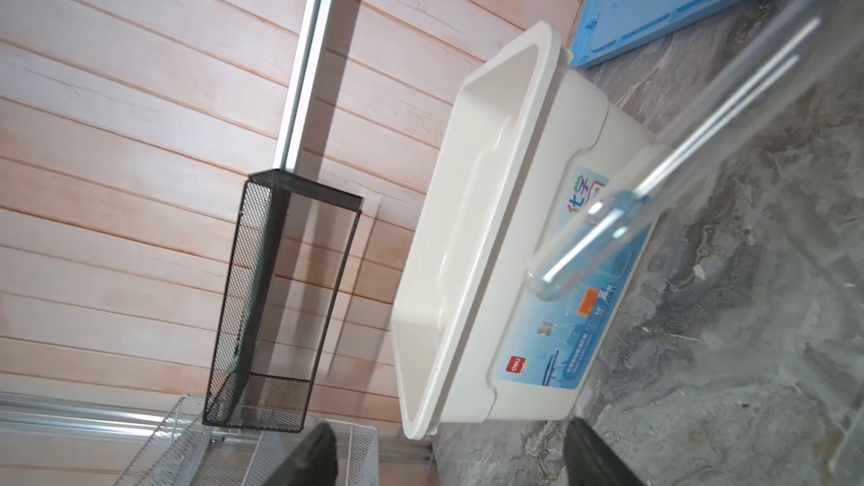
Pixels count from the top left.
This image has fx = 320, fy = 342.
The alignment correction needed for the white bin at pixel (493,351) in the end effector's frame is 4.2 cm right and 10.3 cm down.
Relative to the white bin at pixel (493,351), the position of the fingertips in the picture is lower.
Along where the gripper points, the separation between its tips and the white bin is 14.7 cm.
